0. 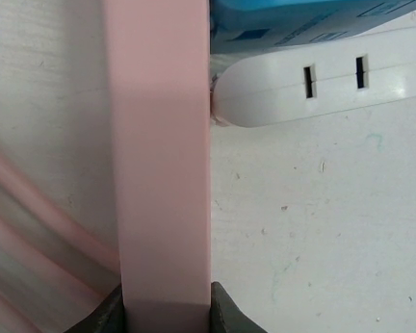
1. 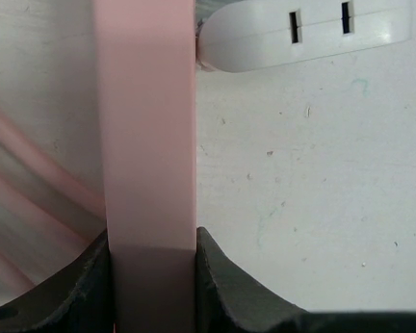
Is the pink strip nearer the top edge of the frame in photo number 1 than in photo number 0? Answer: Yes
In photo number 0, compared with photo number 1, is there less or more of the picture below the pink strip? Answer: Less
